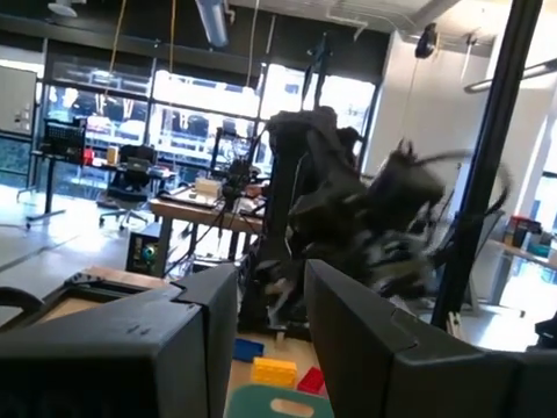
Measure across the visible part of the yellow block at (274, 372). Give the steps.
True span ≈ 6.6 cm
Edge pixels: (252, 368), (295, 376)
Span in pixels = √((295 - 252)² + (376 - 368)²) = 44 px
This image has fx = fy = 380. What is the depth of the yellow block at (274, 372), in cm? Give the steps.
Distance from the camera = focal length × true span / span in pixels = 380 × 6.6 / 44 = 57.0 cm
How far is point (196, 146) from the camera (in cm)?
457.2
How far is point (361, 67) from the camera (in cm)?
466.6
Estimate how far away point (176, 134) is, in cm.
455.1
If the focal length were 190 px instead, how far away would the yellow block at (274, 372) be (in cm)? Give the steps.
Distance from the camera = focal length × true span / span in pixels = 190 × 6.6 / 44 = 28.5 cm
